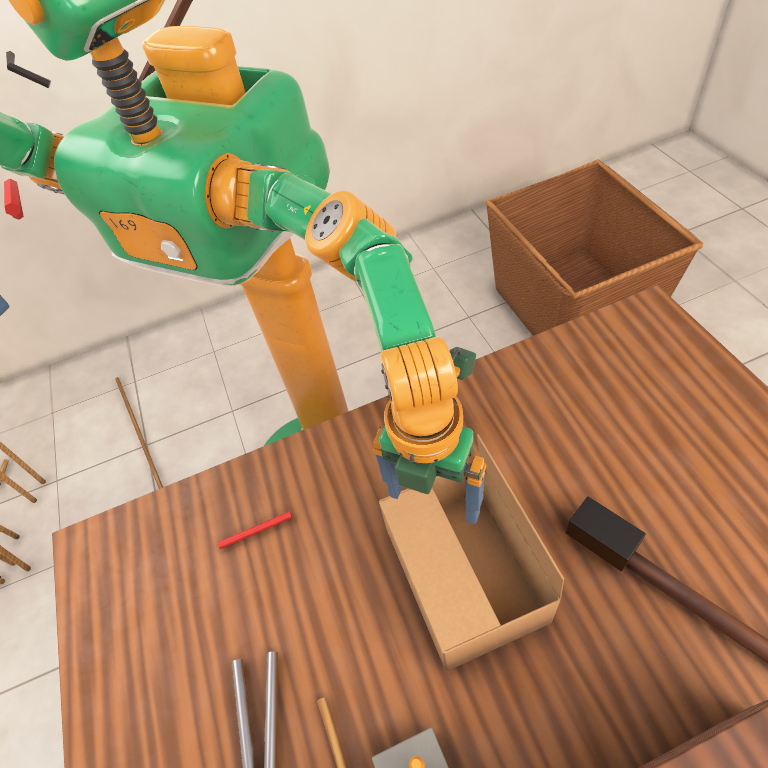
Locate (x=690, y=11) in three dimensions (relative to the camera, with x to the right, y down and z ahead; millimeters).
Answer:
(1157, -1406, 2207)

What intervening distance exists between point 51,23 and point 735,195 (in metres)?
2.515

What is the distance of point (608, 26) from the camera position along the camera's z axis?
2.118 metres

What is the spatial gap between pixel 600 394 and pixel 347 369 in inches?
45.36

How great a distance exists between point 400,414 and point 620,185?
1.785 metres

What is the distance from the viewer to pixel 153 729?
777mm

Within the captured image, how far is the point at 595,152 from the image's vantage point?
2534 millimetres

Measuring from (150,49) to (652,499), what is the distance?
96.8 cm

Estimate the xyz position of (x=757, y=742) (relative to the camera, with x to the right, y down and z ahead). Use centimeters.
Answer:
(34.9, 33.5, 54.7)

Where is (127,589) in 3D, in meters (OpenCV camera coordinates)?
(-0.394, 0.316, 0.899)

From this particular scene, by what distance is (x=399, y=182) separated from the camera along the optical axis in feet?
7.392

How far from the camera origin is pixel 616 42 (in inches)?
85.79

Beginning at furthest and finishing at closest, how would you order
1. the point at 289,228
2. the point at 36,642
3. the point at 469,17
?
the point at 469,17 > the point at 36,642 > the point at 289,228

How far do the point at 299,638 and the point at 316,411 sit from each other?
0.707 meters

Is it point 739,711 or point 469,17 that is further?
point 469,17

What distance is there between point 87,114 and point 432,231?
130.7 cm

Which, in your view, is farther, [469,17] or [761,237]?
[761,237]

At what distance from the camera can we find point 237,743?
0.756 meters

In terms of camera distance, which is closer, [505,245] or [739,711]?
[739,711]

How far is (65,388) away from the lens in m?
2.149

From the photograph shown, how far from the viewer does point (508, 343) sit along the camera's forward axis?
2030 mm

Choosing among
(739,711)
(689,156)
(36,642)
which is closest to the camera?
(739,711)

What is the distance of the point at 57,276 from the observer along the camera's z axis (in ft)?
6.529
